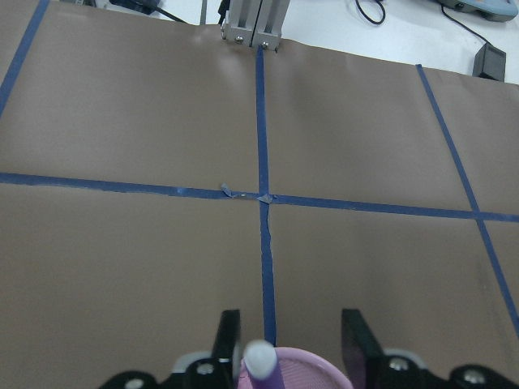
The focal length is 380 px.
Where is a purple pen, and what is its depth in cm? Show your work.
Pixel: (260, 358)
Opposite edges: (248, 369), (277, 362)
Span in the image = √((277 − 248)² + (369 − 362)²) = 30 px
Real span ≈ 1.8 cm
Distance = focal length × real span / span in the image = 380 × 1.8 / 30 = 22.8 cm
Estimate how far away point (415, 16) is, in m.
0.703
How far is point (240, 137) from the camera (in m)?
0.370
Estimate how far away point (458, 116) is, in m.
0.464
